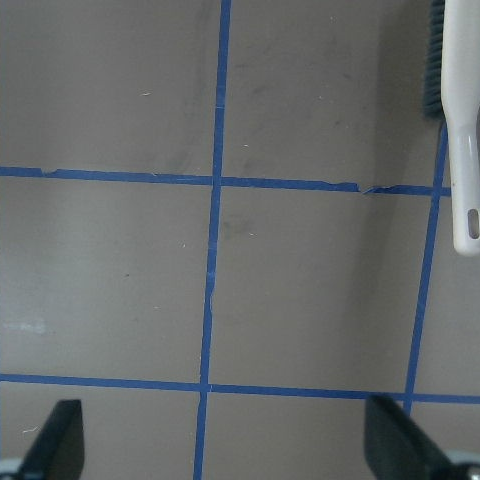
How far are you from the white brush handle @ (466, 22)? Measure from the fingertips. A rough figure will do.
438 millimetres.
